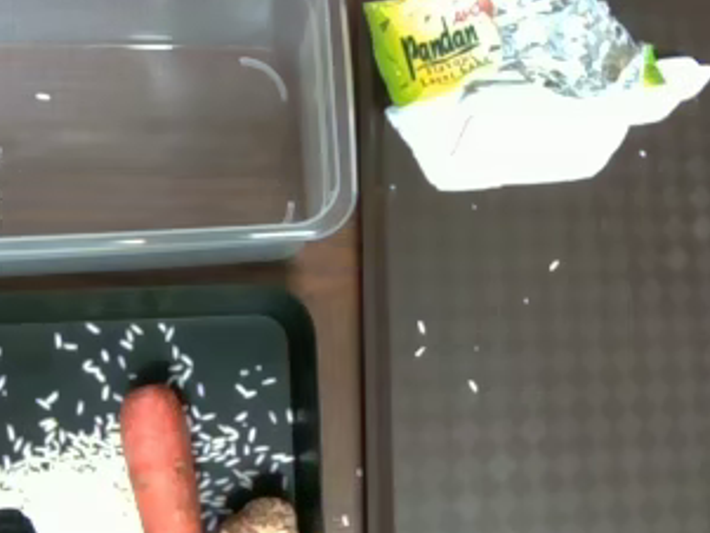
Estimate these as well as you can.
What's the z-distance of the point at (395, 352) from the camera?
Roughly 381mm.
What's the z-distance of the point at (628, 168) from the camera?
Roughly 416mm.
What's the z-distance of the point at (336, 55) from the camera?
Roughly 310mm.
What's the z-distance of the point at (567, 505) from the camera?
Roughly 378mm.
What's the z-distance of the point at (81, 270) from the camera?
Roughly 356mm.
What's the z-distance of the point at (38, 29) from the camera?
Roughly 374mm.
